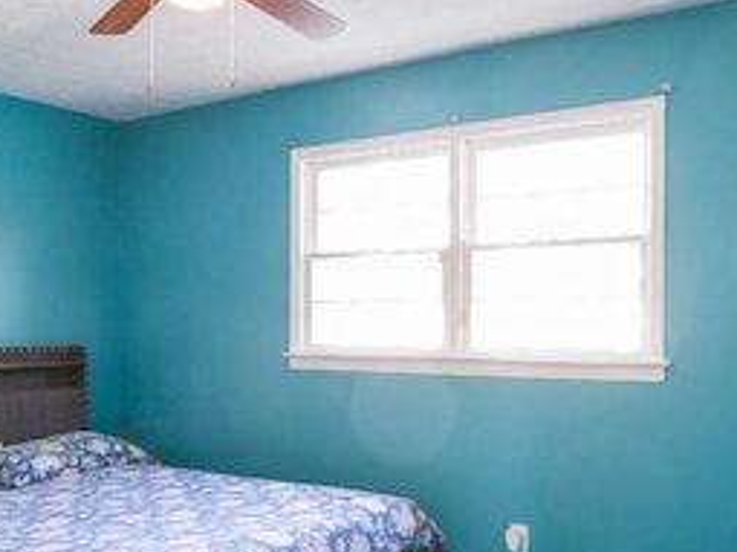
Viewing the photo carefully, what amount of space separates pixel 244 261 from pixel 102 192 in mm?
1159

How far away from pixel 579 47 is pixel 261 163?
1802mm

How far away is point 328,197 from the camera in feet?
15.2

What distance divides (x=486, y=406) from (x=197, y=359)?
72.1 inches

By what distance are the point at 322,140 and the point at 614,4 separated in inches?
63.9

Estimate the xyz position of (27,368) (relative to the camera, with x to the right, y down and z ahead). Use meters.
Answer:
(-1.87, 0.51, 4.59)

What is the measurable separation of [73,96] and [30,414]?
178 centimetres

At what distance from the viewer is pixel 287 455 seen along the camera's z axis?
15.0ft

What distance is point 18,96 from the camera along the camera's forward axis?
15.7ft

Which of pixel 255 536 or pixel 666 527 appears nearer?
pixel 255 536

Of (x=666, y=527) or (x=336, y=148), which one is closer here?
(x=666, y=527)

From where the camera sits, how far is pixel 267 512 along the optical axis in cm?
337

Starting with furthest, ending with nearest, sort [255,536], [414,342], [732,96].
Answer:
[414,342] → [732,96] → [255,536]

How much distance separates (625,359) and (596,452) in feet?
1.35

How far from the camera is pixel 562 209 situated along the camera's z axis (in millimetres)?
3922

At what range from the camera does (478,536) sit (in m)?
3.97

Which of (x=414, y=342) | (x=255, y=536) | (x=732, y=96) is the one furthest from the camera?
(x=414, y=342)

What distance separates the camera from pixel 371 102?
4436 mm

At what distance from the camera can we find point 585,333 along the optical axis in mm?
3832

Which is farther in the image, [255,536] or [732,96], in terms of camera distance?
[732,96]

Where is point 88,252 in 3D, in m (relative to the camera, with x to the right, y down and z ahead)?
(-1.72, -0.14, 5.18)

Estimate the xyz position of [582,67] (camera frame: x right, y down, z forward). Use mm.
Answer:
(903, -888, 3852)

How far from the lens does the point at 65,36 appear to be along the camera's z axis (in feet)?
12.4
